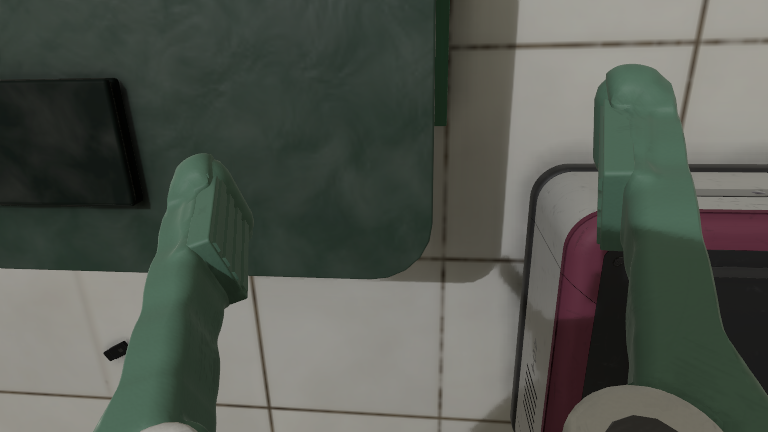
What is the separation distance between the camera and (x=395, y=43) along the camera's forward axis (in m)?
0.316

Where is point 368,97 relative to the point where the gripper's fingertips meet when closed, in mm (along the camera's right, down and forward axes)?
(-17, -67, 196)

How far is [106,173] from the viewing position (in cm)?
35.4

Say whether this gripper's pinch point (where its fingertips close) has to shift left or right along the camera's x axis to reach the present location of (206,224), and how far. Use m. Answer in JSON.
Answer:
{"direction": "left", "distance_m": 0.048}

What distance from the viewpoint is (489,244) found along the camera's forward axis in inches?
26.84

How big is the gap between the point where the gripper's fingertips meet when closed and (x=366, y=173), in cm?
21.7

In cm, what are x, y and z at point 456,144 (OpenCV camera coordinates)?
(9.9, -9.7, 63.6)

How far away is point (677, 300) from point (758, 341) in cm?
48.2

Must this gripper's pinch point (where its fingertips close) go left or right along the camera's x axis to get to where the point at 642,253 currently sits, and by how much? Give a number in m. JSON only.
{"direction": "right", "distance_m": 0.036}

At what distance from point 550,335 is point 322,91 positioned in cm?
34.2

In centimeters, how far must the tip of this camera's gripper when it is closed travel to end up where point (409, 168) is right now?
21.3

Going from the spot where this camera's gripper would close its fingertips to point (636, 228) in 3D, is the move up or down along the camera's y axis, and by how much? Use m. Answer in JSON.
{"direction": "down", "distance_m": 0.020}

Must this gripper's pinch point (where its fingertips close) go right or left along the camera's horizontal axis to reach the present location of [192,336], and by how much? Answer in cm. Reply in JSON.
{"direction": "left", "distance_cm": 4.4}

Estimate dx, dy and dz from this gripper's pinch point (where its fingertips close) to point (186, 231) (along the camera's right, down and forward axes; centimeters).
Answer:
(-5.4, 2.1, -2.1)

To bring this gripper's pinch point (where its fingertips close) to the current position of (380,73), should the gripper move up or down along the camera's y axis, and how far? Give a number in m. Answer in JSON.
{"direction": "up", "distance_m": 0.082}

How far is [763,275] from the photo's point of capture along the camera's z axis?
0.405 meters

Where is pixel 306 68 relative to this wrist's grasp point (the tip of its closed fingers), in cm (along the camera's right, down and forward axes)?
(-6.0, -8.6, 19.4)

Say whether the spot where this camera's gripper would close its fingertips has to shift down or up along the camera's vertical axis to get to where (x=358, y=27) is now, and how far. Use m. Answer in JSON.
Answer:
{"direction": "up", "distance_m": 0.110}

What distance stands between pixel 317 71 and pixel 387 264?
15.6cm

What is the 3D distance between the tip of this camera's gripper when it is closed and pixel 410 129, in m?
0.207
